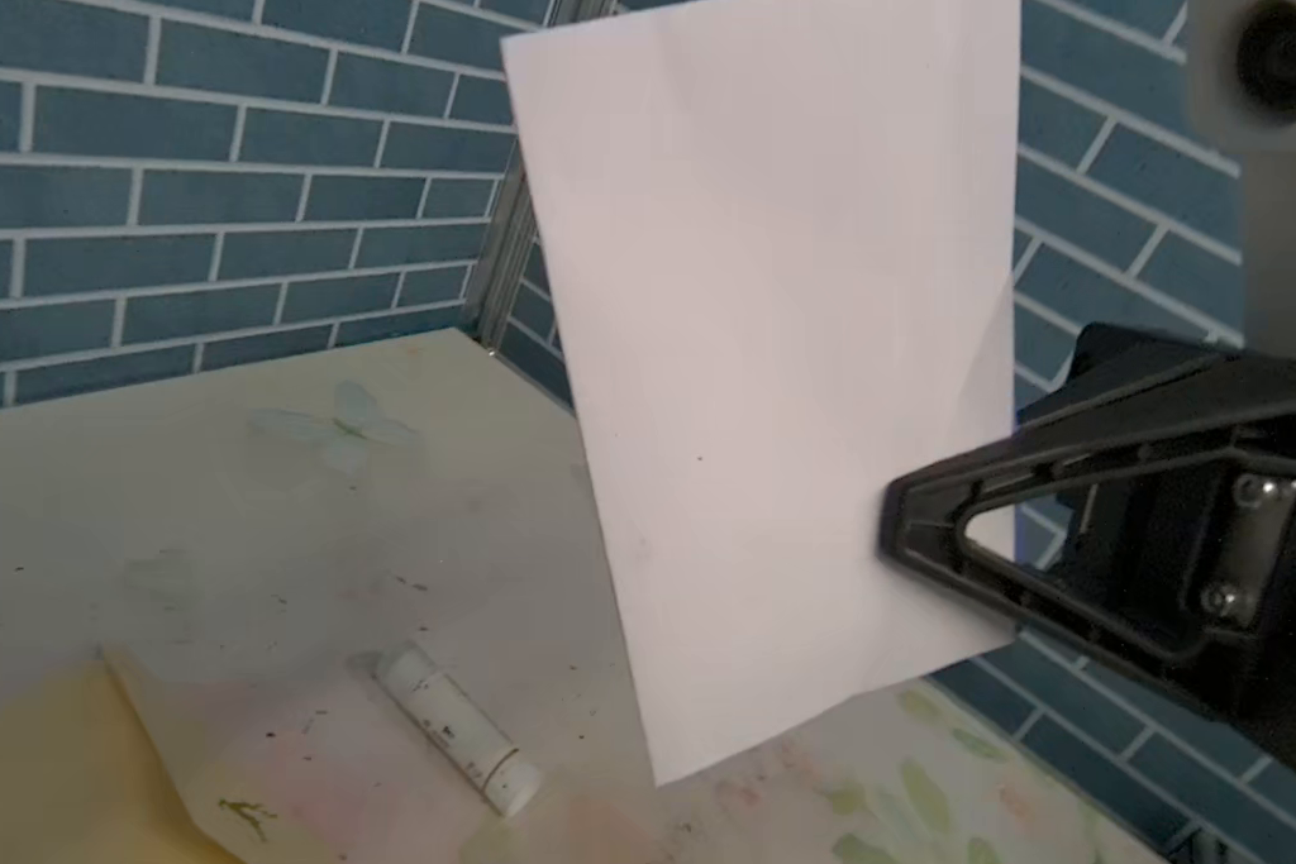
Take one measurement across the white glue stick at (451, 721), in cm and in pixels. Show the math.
Physical size ~ 9.9 cm
Opposite edges: (387, 652), (527, 802)
Size in pixels = sqrt((527 - 387)**2 + (802 - 652)**2) = 205 px
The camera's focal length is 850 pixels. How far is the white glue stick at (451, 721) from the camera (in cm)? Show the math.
Distance from the camera = focal length * physical size / size in pixels = 850 * 9.9 / 205 = 41.0 cm
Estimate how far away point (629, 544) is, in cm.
15.3
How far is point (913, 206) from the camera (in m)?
0.154
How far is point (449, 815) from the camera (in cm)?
40.2
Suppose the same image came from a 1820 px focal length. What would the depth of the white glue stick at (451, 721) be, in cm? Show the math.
Distance from the camera = focal length * physical size / size in pixels = 1820 * 9.9 / 205 = 87.9 cm
